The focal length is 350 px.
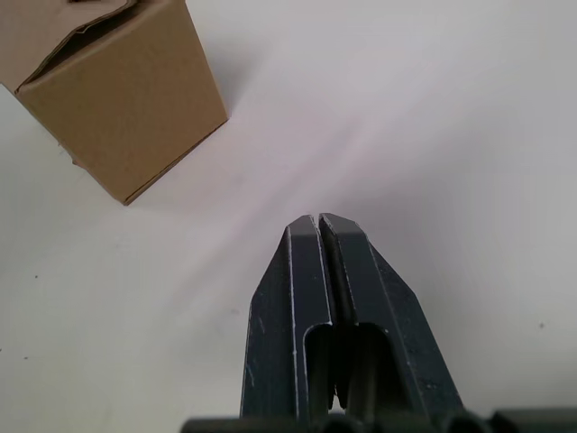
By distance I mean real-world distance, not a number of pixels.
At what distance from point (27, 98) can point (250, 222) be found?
0.086 m

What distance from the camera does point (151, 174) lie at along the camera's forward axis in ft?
0.531

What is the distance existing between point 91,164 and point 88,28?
4.9 cm

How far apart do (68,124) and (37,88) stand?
0.015 m

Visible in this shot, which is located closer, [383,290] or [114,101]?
[383,290]

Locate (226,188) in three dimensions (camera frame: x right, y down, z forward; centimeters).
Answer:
(-2.9, -1.2, 16.1)

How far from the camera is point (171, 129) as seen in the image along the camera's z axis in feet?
0.515

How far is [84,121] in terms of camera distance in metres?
0.126

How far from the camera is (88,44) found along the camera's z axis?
0.117 m

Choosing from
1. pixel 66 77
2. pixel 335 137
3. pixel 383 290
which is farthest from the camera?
pixel 335 137

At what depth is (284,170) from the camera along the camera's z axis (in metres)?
0.161

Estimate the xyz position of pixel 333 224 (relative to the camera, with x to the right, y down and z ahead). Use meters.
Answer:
(0.010, 0.002, 0.081)

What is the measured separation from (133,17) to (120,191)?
0.230ft

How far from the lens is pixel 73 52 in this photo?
115 millimetres

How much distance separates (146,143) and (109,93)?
2.8cm

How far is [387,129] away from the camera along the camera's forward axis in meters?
0.162

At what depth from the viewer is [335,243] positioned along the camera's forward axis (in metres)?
0.073

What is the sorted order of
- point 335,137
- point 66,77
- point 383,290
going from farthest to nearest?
point 335,137
point 66,77
point 383,290

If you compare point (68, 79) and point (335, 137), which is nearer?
point (68, 79)

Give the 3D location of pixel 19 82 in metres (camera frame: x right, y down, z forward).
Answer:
(-0.085, -0.041, 0.110)

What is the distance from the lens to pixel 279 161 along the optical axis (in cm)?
16.3

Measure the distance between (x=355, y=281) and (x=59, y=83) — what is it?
0.373 feet

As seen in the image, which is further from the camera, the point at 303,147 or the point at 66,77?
the point at 303,147
